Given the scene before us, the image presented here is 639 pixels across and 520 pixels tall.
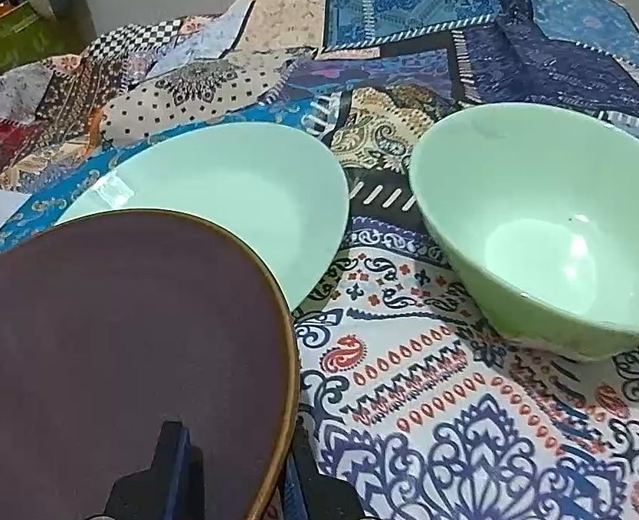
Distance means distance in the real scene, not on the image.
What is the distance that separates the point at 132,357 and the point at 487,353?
0.13 meters

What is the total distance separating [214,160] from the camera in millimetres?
284

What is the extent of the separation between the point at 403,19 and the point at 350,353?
0.57 meters

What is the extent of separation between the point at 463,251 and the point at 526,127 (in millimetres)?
114

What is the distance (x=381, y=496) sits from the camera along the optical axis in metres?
0.14

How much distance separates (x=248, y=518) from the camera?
0.09 meters

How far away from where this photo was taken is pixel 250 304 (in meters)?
0.14

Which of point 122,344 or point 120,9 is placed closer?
point 122,344

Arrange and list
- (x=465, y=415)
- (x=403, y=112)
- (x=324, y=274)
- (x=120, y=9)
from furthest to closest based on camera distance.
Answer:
1. (x=120, y=9)
2. (x=403, y=112)
3. (x=324, y=274)
4. (x=465, y=415)

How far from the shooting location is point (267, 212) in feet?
0.81

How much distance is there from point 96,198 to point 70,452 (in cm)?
19.8

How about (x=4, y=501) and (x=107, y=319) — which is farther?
(x=107, y=319)

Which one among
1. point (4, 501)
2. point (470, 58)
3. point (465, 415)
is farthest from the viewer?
point (470, 58)

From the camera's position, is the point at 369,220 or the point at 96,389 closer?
the point at 96,389

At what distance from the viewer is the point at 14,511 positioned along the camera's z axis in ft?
0.35

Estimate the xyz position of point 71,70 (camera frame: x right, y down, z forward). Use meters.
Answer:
(-0.506, -0.428, 0.865)

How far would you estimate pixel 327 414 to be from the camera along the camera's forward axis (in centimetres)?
15.7

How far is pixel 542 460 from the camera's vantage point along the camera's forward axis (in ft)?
0.45

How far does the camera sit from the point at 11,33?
1174 millimetres

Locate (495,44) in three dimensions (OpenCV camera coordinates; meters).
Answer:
(0.211, -0.250, 0.482)

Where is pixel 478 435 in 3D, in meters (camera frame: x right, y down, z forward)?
(0.056, 0.056, 0.146)

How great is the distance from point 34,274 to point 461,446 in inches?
7.01

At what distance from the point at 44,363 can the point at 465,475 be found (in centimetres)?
15.2
